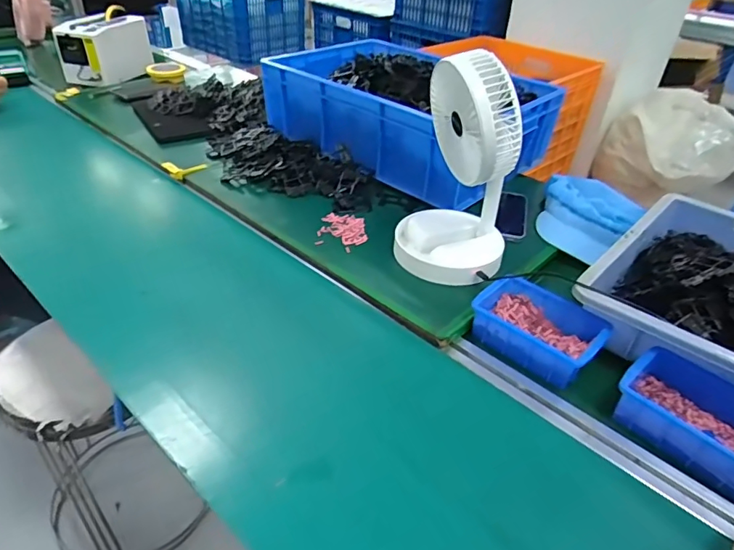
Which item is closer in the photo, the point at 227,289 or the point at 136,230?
the point at 227,289

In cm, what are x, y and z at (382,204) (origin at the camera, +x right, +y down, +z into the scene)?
(2.7, -12.2, 86.8)

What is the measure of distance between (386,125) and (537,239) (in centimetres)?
31.3

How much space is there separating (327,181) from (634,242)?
49.3 cm

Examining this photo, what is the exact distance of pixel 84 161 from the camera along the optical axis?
965 mm

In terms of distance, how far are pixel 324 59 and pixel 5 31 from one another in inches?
51.74

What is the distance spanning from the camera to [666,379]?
0.553m

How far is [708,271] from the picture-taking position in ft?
2.026

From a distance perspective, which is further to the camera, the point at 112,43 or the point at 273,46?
the point at 273,46

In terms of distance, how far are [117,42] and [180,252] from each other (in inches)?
32.84

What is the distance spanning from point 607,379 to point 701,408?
0.107 meters

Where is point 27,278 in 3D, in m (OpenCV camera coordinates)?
(-0.455, 0.005, 0.676)

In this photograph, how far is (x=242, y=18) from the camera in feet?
7.870

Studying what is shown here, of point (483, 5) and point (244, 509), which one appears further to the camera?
point (483, 5)

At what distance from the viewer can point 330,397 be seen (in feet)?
1.843

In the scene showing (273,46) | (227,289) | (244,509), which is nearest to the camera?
(244,509)

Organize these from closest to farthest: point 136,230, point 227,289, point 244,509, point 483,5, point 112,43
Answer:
point 244,509 → point 227,289 → point 136,230 → point 112,43 → point 483,5

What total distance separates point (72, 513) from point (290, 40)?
89.34 inches

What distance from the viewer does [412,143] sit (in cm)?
82.1

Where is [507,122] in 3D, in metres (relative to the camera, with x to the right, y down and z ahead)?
(0.162, -0.177, 0.577)

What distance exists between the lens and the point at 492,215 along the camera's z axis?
73.1cm

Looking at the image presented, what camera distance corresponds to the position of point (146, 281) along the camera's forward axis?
713 millimetres

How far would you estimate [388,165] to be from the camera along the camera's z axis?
2.893 feet
